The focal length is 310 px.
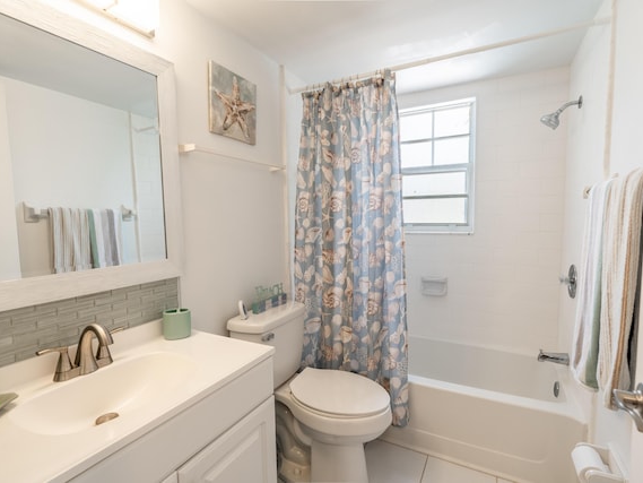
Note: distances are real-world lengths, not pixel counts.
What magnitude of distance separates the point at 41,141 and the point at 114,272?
458mm

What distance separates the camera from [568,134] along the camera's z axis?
6.57 ft

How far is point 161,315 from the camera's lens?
1298 mm

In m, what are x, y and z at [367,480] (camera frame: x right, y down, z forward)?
(0.23, 1.19, 1.55)

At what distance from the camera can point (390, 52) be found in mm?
1817

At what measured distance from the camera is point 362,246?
182cm

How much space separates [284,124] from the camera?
199cm

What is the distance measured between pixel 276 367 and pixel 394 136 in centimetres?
138

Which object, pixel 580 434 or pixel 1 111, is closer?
pixel 1 111

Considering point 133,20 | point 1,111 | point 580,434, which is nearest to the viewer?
point 1,111

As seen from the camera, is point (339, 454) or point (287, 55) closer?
point (339, 454)

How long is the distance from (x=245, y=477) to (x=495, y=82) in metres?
2.69

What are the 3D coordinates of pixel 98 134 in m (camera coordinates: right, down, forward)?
(-0.78, -0.38, 1.09)

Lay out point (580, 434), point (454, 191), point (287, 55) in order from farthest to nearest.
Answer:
point (454, 191), point (287, 55), point (580, 434)

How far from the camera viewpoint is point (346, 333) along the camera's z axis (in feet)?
6.24

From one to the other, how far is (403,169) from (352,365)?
164 cm

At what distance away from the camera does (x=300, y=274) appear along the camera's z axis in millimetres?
1954

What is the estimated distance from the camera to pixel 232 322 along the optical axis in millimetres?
1513

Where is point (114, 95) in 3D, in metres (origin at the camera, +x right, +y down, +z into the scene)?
(-0.75, -0.53, 1.14)

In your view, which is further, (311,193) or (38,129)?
(311,193)

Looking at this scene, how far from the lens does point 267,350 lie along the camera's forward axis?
1167mm

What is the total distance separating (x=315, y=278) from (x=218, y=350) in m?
0.89

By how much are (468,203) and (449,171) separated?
0.95ft
